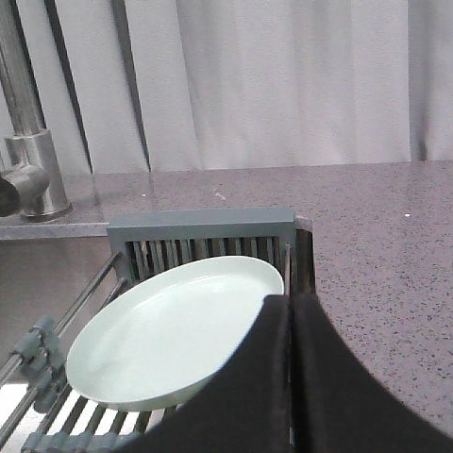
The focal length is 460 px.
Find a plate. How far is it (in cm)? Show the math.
Pixel: (148, 351)
Endpoints: (97, 402), (243, 257)
Apparent size = √((243 - 97)² + (402 - 257)²) = 206 px
Actual size ≈ 17.8 cm
Depth = focal length × actual size / apparent size = 460 × 17.8 / 206 = 39.7 cm
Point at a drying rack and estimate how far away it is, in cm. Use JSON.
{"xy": [151, 243], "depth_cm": 49.9}
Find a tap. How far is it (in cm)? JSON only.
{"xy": [29, 188], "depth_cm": 48.8}
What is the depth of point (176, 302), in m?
0.428
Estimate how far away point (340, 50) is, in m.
0.600
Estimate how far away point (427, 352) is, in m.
0.301
